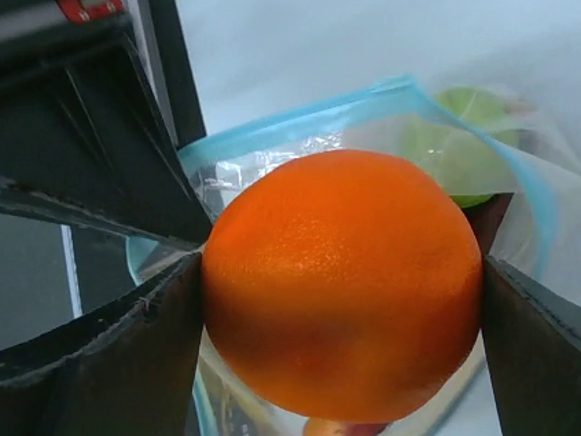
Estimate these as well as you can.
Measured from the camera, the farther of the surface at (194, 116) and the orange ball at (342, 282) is the surface at (194, 116).
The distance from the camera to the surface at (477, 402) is 0.360 m.
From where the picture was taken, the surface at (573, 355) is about 0.082 m away.
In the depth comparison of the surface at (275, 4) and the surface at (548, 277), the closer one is the surface at (548, 277).
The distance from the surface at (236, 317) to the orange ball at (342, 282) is 0.028 m.
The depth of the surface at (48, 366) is 0.079 m.
